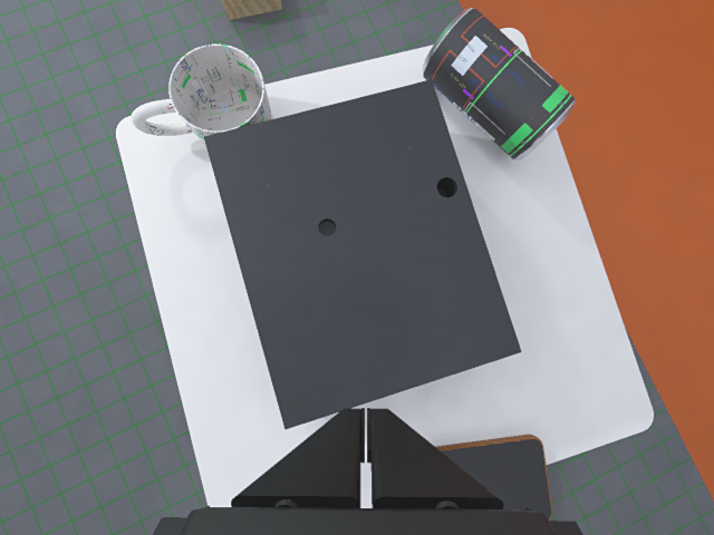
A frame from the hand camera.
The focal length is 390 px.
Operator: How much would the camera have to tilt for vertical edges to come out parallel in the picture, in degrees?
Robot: 83°
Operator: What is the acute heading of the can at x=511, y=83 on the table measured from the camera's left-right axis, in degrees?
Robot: 43°
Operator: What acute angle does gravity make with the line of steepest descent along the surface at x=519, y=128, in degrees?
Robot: 34°
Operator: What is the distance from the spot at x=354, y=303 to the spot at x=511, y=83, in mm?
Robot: 218 mm
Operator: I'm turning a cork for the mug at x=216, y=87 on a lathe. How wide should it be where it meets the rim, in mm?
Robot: 69 mm
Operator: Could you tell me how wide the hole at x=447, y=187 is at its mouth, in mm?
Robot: 16 mm
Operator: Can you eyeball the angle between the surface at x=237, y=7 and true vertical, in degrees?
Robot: 0°
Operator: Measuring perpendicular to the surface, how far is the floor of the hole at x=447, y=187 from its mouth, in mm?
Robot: 26 mm
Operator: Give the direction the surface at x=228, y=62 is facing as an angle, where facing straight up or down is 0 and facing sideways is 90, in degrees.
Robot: 89°
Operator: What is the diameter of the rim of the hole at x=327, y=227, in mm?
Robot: 13 mm
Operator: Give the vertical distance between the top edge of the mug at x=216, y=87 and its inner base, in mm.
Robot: 56 mm
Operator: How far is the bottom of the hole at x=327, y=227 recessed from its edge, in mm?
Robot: 9 mm
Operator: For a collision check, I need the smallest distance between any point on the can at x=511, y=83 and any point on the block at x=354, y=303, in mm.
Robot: 30 mm
